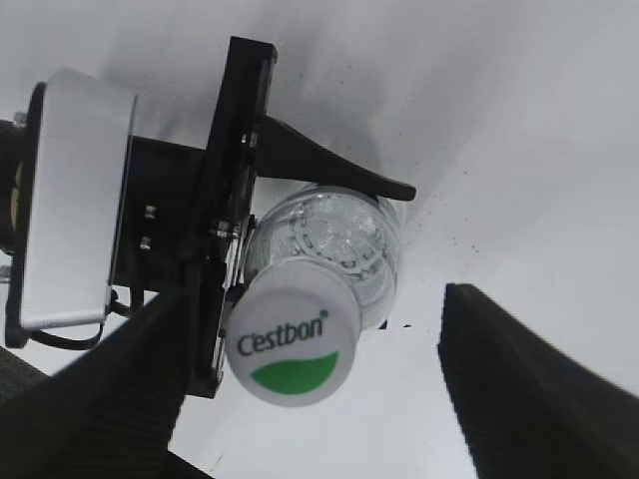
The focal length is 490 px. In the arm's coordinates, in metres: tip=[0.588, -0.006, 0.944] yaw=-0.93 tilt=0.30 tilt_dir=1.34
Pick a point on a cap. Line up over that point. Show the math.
Cap: pixel (295, 344)
Spot straight below the gripper: (317, 324)
Error right in the image ≈ -0.004 m
Error up in the image ≈ -0.002 m
Image right, in the arm's axes = (cos(yaw), sin(yaw)) = (cos(-0.93), sin(-0.93)) = (0.598, -0.802)
Image up, in the arm's axes = (-sin(yaw), cos(yaw)) = (0.802, 0.598)
Move = error right × image right + error up × image up = -0.004 × (0.598, -0.802) + (-0.002) × (0.802, 0.598) = (-0.004, 0.002) m
Goal = tip + move = (0.588, -0.006) + (-0.004, 0.002) = (0.584, -0.004) m
Distance to move = √((-0.004)² + 0.002²) = 0.004 m
Lined up already (within 0.02 m)? 0.004 < 0.02, so yes
